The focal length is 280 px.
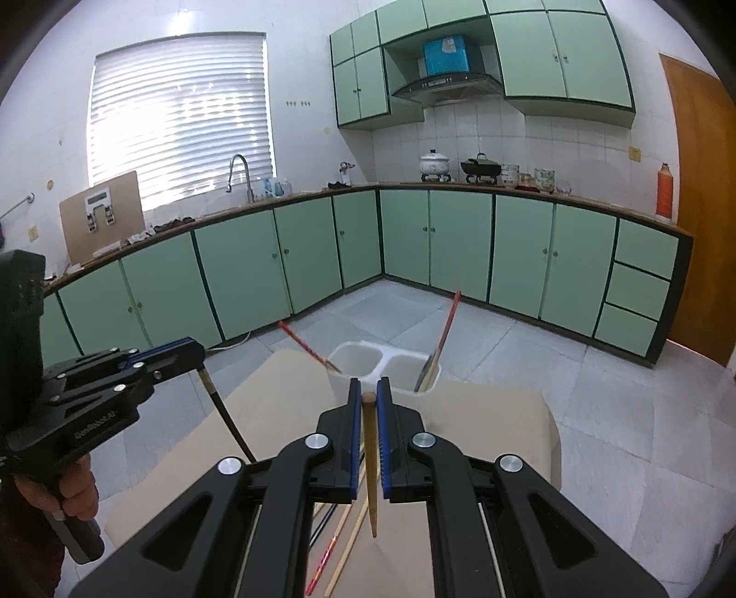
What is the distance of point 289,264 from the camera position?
5.451 feet

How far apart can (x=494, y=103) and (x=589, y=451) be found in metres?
2.21

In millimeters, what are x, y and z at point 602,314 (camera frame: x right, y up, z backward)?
(1261, -7, -1137)

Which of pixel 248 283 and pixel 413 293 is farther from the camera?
pixel 413 293

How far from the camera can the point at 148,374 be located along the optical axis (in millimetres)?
121

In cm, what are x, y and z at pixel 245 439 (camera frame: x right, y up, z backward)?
(-20.1, -20.7, -40.0)

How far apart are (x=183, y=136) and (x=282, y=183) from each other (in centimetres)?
89.1

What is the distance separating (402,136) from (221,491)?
2.75m

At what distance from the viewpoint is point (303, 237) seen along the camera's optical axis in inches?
66.27

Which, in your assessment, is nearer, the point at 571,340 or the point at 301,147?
the point at 571,340

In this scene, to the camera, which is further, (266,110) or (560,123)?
(266,110)

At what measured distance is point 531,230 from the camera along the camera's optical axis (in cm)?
131.1

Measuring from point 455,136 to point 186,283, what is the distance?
2.17 meters

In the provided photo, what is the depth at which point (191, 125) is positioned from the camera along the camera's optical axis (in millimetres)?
1348

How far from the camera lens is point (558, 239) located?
1206mm

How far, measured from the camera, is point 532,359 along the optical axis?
4.093 feet

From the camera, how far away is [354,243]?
6.642 ft
